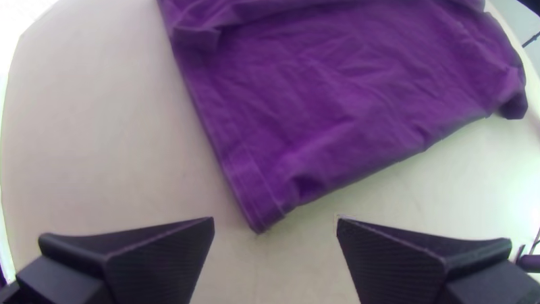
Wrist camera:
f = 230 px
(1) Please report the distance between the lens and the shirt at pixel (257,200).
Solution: Approx. 6 in
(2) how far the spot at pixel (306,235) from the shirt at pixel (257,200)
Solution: Approx. 2 in
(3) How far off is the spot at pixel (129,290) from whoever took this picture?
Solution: Approx. 2 in
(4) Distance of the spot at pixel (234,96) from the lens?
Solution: Approx. 7 in
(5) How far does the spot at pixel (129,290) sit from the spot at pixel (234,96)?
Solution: Approx. 6 in
